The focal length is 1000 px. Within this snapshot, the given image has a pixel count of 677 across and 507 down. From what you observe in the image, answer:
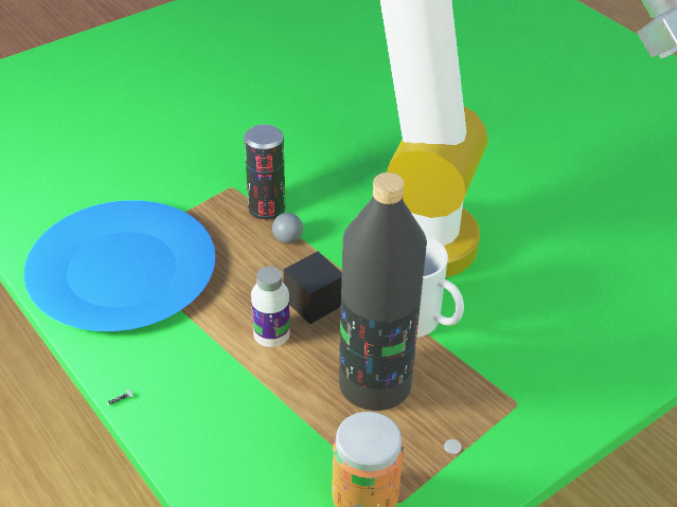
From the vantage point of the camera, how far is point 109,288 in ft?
4.303

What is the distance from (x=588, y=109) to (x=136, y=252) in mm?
766

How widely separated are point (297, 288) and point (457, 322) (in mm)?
204

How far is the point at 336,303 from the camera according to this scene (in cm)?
128.8

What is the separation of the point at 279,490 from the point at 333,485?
0.070 meters

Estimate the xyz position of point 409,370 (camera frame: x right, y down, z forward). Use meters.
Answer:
(0.082, 0.136, 1.160)

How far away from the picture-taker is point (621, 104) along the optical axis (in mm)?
1643

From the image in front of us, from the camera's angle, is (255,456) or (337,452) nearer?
(337,452)

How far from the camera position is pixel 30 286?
4.248ft

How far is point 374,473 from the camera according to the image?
1.005m

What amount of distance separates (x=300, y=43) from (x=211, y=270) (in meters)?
0.594

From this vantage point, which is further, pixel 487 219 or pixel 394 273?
pixel 487 219

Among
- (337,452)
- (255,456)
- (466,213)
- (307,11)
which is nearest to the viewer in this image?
(337,452)

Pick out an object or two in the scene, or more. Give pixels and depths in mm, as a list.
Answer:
- plate (119, 266): 1342 mm
- ball (287, 228): 1355 mm
- cube (314, 287): 1247 mm
- bottle (270, 308): 1200 mm

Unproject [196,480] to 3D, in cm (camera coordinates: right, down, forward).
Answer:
(-15.7, 25.1, 110.5)

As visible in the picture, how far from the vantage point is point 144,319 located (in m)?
1.259

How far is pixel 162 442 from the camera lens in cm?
114.1

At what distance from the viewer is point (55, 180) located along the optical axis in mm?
1477
